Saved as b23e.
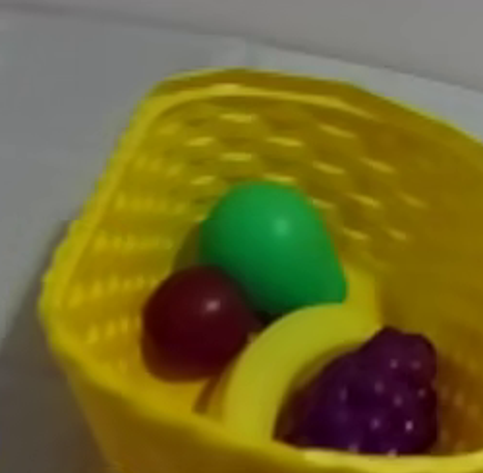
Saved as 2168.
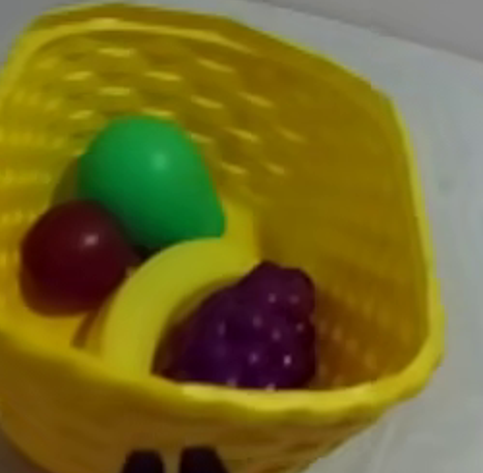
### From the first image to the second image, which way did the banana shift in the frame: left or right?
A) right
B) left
B

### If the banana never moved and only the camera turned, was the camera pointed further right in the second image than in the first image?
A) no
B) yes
B

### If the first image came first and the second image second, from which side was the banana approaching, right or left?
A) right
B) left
A

